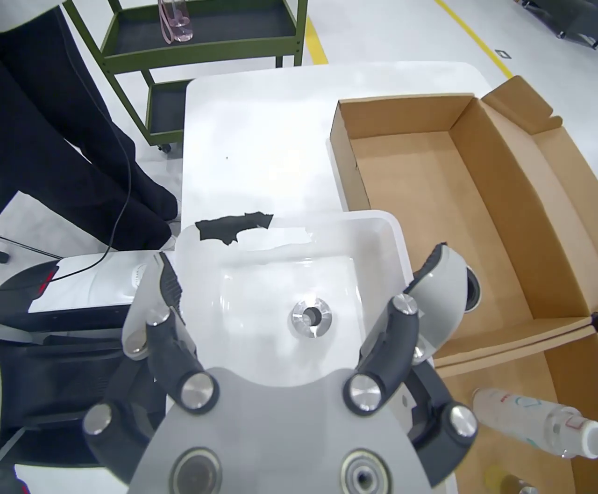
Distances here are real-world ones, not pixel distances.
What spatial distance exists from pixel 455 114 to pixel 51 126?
0.780 metres

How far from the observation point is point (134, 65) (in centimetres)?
66.8

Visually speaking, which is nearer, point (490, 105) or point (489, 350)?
point (489, 350)

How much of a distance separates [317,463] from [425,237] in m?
0.304

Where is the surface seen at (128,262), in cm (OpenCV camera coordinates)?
(-38.7, 5.4, 53.3)

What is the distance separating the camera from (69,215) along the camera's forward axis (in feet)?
1.823

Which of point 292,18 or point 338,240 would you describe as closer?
point 338,240

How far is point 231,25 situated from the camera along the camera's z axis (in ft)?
2.504

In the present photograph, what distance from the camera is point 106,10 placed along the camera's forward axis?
60.55 inches

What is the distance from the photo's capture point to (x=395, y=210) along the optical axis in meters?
0.303

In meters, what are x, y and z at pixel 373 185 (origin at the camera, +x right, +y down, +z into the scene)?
(0.122, -0.080, 0.317)

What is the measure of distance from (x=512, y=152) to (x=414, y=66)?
0.928 feet

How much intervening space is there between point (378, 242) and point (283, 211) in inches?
5.47

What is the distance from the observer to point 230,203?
0.315 m

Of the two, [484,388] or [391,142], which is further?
[391,142]

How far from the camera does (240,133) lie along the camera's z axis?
35.9 cm

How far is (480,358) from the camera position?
184 millimetres

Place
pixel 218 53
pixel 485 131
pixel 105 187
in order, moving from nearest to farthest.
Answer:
pixel 485 131 < pixel 105 187 < pixel 218 53

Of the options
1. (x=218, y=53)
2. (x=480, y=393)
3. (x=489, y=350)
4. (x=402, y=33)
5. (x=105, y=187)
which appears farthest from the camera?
(x=402, y=33)

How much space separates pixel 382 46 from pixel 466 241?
1.780m

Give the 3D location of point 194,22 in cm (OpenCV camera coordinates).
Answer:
(-34.7, -81.0, 77.1)

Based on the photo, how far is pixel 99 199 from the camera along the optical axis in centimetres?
57.1

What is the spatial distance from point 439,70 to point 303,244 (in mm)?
476
